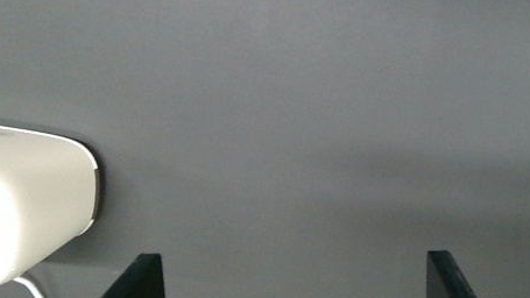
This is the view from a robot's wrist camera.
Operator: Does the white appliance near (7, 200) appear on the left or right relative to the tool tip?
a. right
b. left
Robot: b
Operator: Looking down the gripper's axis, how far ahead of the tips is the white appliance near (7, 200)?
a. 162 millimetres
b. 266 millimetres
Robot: b
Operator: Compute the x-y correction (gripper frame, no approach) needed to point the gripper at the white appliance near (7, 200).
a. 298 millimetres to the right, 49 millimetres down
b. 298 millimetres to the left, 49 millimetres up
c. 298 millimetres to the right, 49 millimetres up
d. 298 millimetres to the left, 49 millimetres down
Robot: d
